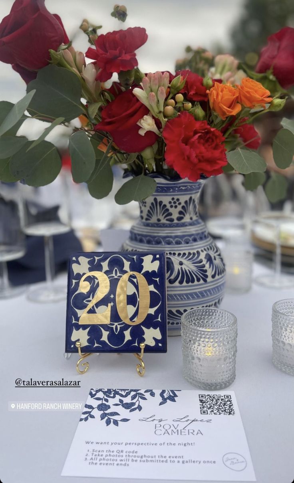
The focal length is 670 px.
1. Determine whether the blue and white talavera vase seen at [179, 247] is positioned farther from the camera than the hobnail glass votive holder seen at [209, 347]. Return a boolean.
True
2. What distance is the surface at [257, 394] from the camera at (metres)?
0.674 m.
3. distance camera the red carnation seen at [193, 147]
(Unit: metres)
0.664 m.
